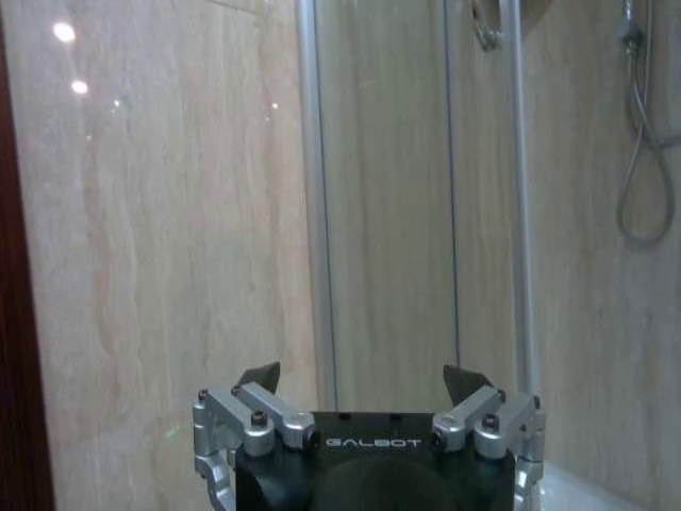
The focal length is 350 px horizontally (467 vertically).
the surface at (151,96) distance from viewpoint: 631 mm.
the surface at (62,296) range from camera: 567 mm.
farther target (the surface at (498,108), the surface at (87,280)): The surface at (87,280).
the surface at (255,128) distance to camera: 738 mm.
